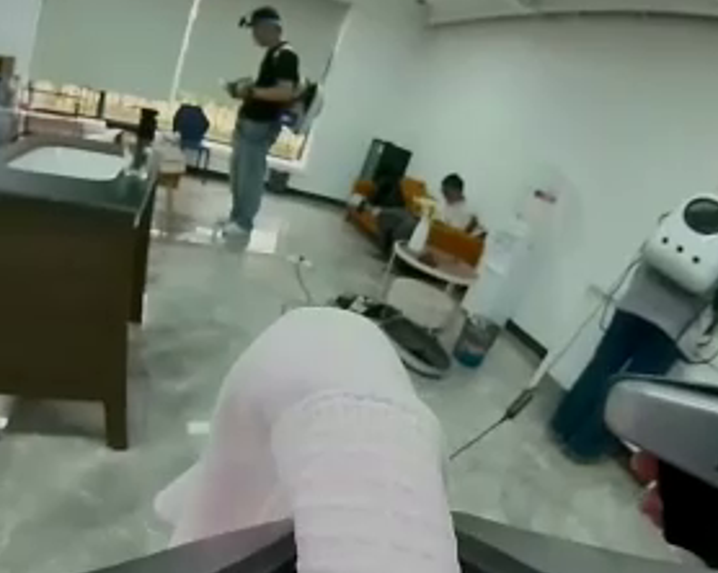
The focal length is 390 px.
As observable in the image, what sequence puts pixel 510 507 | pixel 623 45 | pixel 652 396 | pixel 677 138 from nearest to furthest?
pixel 652 396 < pixel 510 507 < pixel 677 138 < pixel 623 45

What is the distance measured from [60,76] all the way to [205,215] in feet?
9.121

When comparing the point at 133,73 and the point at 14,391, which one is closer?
the point at 14,391

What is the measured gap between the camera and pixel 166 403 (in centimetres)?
127.8

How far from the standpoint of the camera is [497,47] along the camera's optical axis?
3.684 m

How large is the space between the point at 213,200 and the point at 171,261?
5.677ft

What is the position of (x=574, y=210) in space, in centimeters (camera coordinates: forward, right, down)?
(277.0, 164.2, -60.8)

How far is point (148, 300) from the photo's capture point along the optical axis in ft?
6.000

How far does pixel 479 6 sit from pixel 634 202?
3010 mm

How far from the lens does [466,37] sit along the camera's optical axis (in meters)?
4.152

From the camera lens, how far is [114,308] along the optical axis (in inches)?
33.82

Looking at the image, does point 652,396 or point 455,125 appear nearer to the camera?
point 652,396

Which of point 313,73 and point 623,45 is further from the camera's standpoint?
point 313,73

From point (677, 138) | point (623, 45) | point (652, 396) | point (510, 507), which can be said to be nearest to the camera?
point (652, 396)

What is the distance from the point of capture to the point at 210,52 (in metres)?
4.240

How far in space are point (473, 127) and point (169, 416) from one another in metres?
3.875

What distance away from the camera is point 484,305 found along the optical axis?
3.051 meters

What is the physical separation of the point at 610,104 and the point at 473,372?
2.283 meters

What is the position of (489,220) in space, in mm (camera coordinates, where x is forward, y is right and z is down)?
(3573, 1219, -632)

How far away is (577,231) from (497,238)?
24.33 inches

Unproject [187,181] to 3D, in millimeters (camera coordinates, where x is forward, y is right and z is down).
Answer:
(4153, -1903, -1184)

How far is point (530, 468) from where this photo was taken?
5.155 ft

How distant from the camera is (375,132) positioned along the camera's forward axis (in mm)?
5209
